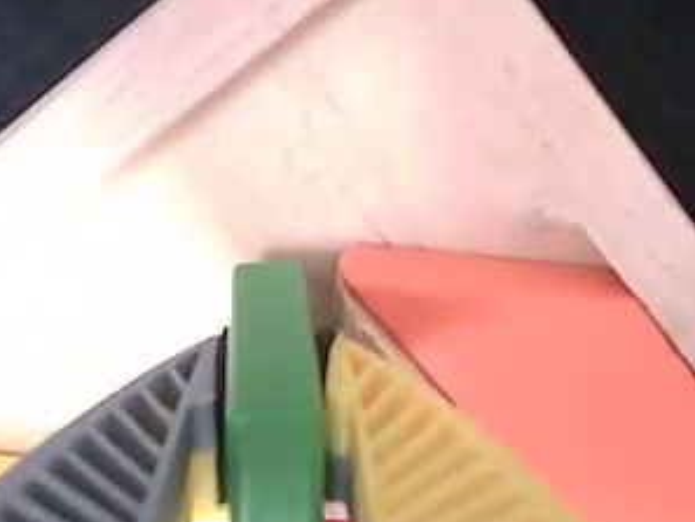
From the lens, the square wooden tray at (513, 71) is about 0.13 metres away.
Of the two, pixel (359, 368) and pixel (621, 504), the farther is pixel (621, 504).
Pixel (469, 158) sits 0.13 metres from the camera.
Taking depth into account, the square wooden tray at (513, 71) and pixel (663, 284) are 0.03 metres apart.
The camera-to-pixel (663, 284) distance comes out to 0.13 metres.
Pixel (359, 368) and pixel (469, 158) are 0.03 metres apart.
